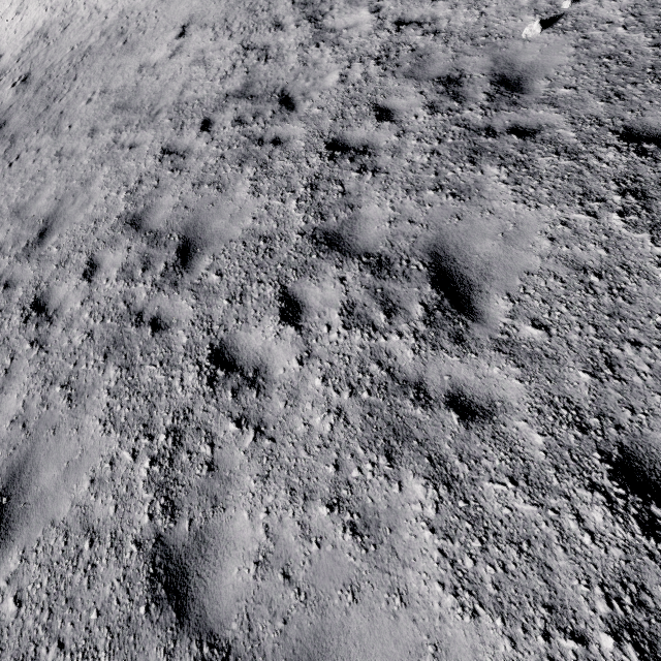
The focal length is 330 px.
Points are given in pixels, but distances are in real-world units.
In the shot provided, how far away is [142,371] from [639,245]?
590 centimetres

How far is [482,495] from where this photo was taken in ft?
8.87

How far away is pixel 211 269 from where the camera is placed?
16.4 feet

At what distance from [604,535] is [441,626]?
4.43 ft

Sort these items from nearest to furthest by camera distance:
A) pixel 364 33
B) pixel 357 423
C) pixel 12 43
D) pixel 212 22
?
pixel 357 423
pixel 364 33
pixel 212 22
pixel 12 43

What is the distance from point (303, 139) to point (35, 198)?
6.81m

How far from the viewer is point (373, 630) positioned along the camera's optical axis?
2.47 metres

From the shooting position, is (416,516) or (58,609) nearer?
(416,516)

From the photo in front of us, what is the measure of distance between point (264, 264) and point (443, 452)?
10.9 ft

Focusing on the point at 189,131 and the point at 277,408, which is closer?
the point at 277,408

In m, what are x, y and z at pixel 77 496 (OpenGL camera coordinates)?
(-2.81, -1.84, -3.68)

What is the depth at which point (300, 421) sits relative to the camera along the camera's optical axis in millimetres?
3428

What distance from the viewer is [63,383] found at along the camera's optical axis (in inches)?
181

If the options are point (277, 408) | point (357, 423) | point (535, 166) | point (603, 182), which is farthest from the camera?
point (535, 166)

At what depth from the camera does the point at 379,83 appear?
6.33 m

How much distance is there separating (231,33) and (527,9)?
785cm

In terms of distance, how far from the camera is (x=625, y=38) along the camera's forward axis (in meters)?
5.07

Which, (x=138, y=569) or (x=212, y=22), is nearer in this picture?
(x=138, y=569)

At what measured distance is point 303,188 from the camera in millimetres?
5375

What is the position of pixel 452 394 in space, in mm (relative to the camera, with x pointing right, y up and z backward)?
(1170, -607, -3160)

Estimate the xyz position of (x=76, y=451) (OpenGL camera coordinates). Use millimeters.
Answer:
(-3049, -1459, -3975)

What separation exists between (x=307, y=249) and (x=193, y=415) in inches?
103

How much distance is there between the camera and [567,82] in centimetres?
492
